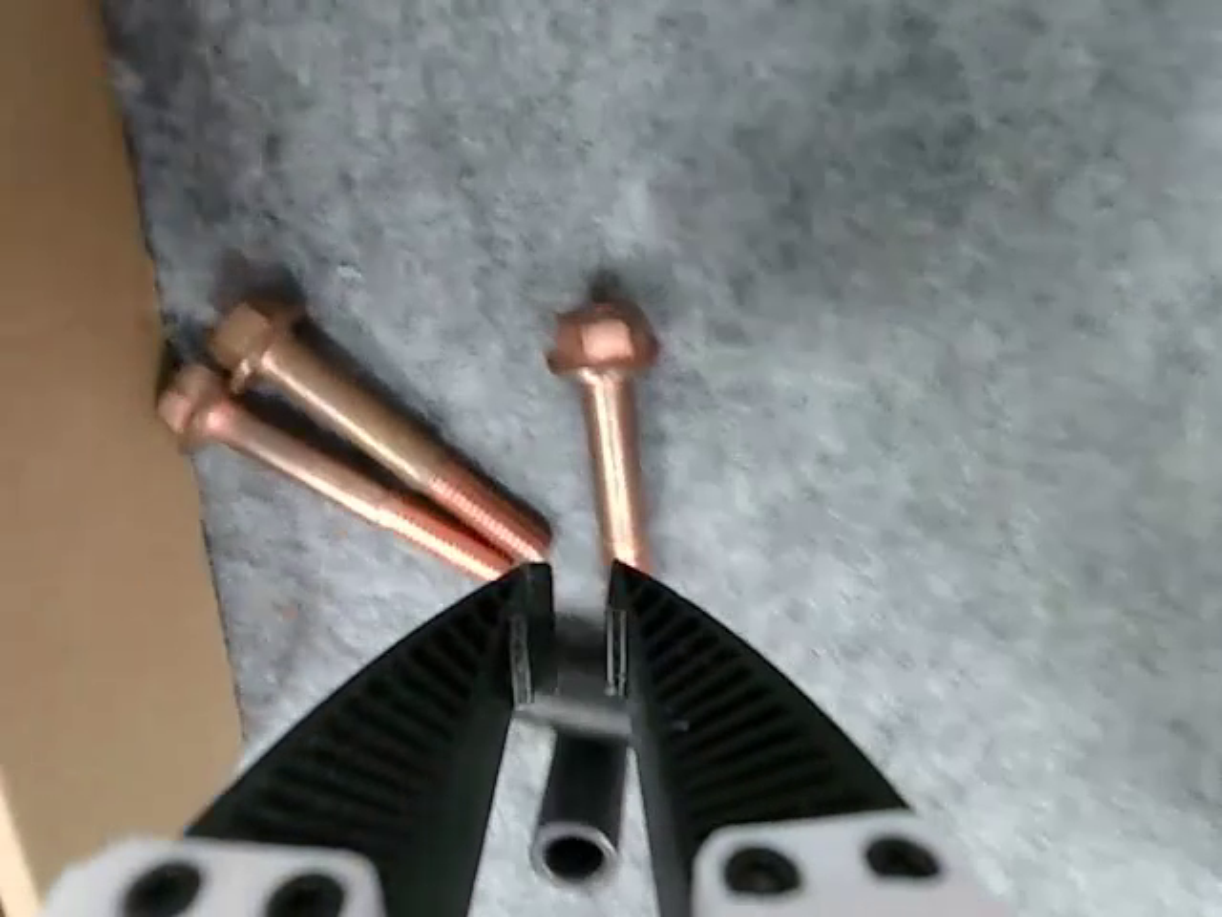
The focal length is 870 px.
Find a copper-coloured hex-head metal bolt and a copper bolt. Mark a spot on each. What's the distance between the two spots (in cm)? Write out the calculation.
Copper-coloured hex-head metal bolt: pixel (197, 409), depth ≈ 16.5 cm
Copper bolt: pixel (604, 339), depth ≈ 14.8 cm
Gap across the image ≈ 7.7 cm
Depth gap = 16.5 - 14.8 = 1.7 cm
Straight-line distance = √(gap across the image² + depth gap²) = √(7.7² + 1.7²) = 7.9 cm
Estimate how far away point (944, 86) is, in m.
0.136
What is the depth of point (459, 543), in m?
0.172
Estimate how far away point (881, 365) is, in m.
0.153
